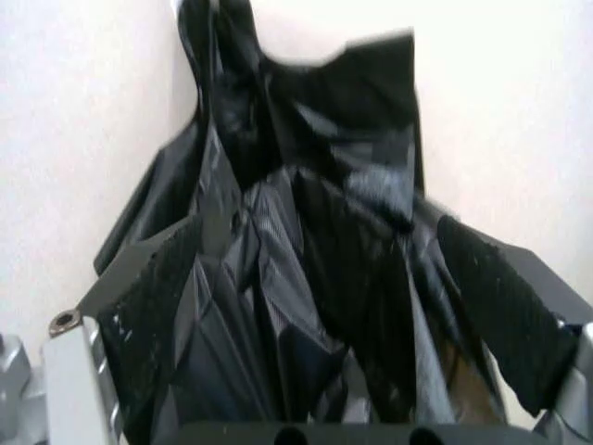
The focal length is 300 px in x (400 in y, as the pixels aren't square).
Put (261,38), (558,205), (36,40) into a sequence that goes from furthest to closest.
(558,205) → (261,38) → (36,40)

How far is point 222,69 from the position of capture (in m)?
0.233

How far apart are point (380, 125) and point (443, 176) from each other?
0.623 feet

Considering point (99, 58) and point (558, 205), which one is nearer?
point (99, 58)

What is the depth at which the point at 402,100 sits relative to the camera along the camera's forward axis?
0.269 metres

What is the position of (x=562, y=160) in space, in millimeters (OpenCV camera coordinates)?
(483, -85, 532)

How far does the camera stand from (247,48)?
234 mm

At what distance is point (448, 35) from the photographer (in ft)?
1.227

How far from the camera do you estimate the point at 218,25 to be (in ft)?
0.739

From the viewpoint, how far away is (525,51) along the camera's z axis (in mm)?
445

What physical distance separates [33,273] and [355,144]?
258mm

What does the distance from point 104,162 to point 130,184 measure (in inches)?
0.85

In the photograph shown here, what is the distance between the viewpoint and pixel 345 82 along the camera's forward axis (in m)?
0.259

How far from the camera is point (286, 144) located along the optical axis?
0.242 metres

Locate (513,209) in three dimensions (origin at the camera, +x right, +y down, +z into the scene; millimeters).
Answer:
(361, -18, 487)

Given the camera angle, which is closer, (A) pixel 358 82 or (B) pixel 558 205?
(A) pixel 358 82

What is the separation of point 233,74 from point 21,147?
0.153 m

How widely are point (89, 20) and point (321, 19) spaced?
0.197 m

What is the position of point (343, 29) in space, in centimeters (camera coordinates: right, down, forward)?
(5.2, -15.1, 30.9)

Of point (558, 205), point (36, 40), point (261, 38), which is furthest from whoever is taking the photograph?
point (558, 205)

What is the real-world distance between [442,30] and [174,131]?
33.0 centimetres

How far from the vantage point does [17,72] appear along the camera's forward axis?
0.202 m

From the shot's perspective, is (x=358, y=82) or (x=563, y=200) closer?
(x=358, y=82)
